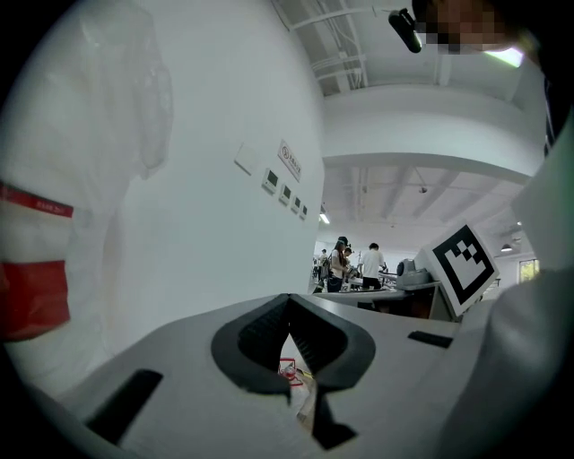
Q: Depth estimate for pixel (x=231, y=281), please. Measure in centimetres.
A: I'd say 43.1 cm.
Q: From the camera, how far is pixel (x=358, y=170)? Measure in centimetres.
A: Around 289.2 cm.
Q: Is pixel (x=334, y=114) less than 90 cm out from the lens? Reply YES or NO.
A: NO
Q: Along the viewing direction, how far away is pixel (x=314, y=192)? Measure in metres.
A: About 1.092 m from the camera.
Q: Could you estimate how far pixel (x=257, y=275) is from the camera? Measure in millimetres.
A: It's about 553 mm away.
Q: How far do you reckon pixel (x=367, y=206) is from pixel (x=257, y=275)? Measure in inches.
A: It's about 188.8 in.
